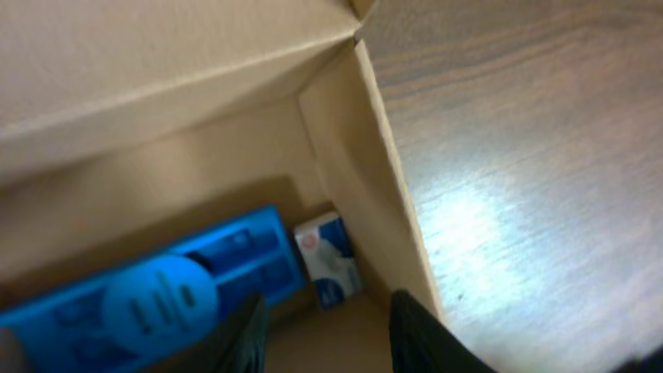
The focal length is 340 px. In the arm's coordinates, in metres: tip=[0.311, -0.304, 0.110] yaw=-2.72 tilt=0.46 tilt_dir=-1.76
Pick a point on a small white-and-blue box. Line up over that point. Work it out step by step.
Small white-and-blue box: pixel (321, 234)
Spot straight below the gripper: (281, 232)
Offset right in the image ~ 0.023 m
Offset up in the image ~ -0.004 m
Image right, in the arm's axes = (cos(yaw), sin(yaw)) = (cos(-2.72), sin(-2.72)) = (-0.912, -0.409)
Image up, in the arm's axes = (-sin(yaw), cos(yaw)) = (0.409, -0.912)
Move = offset right * image right + offset up * image up = 0.023 * (-0.912, -0.409) + (-0.004) * (0.409, -0.912) = (-0.023, -0.006) m
New position = tip + move = (0.311, -0.304) + (-0.023, -0.006) = (0.288, -0.310) m
Length of the move = sqrt((-0.023)**2 + (-0.006)**2) = 0.024 m
Lined up to begin with (within 0.02 m)? 0.024 >= 0.02, so no
